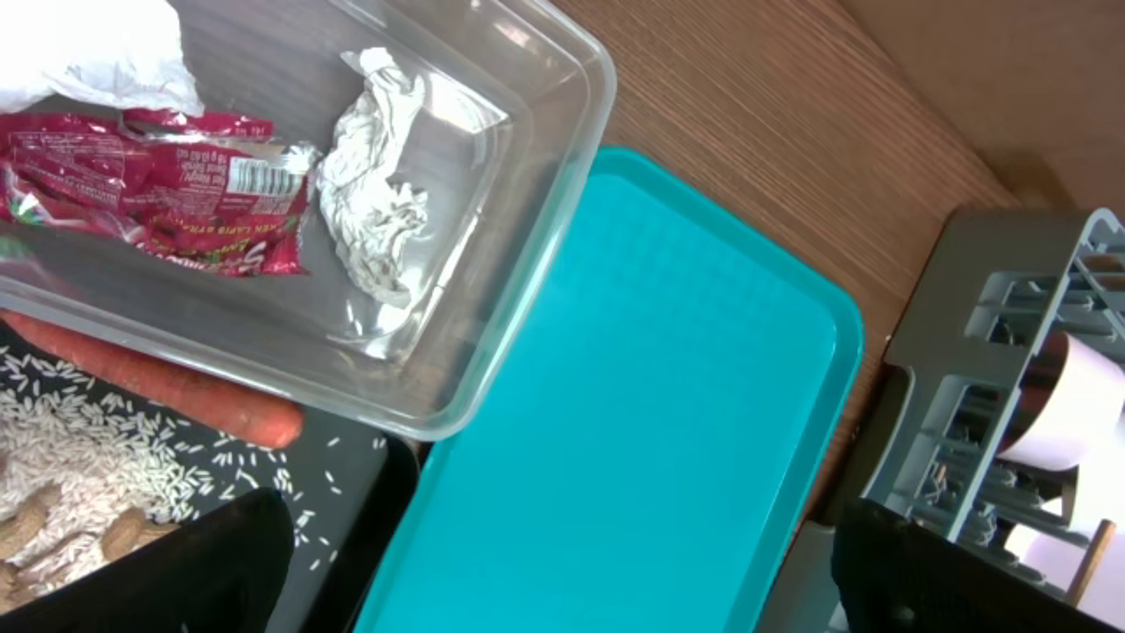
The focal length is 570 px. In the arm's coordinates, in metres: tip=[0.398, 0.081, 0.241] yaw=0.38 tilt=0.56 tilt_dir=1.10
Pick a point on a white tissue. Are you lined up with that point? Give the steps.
White tissue: at (92, 50)
Spot straight below the gripper: (371, 337)
Error right in the picture ≈ -0.112 m
Error up in the picture ≈ 0.128 m
Picture right, in the arm's axes = (cos(yaw), sin(yaw)) = (cos(0.38), sin(0.38)) = (0.929, 0.371)
Picture up, in the arm's axes = (-sin(yaw), cos(yaw)) = (-0.371, 0.929)
Move = error right * picture right + error up * picture up = -0.112 * (0.929, 0.371) + 0.128 * (-0.371, 0.929) = (-0.152, 0.077) m
Goal = tip + move = (0.398, 0.081) + (-0.152, 0.077) = (0.246, 0.158) m
Distance to move = sqrt((-0.152)^2 + 0.077^2) = 0.170 m
Lined up (within 0.02 m)? 0.170 >= 0.02, so no
